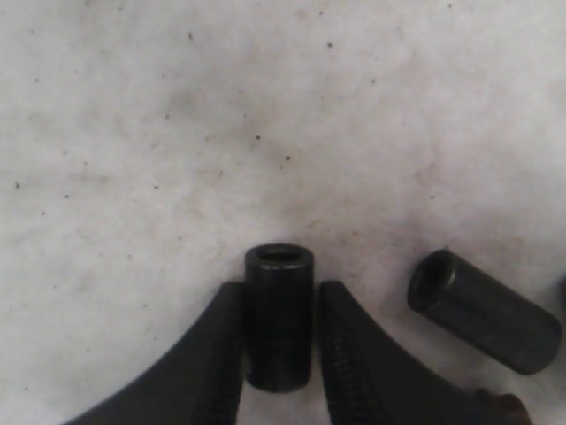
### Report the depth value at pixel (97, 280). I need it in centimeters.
11.8 cm.

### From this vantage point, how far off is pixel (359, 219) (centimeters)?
11.5 cm.

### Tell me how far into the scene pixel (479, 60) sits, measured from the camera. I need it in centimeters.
10.7 cm.

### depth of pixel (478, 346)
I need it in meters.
0.110 m.

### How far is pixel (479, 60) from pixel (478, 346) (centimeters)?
7.1 cm.

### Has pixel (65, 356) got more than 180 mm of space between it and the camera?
Nope.

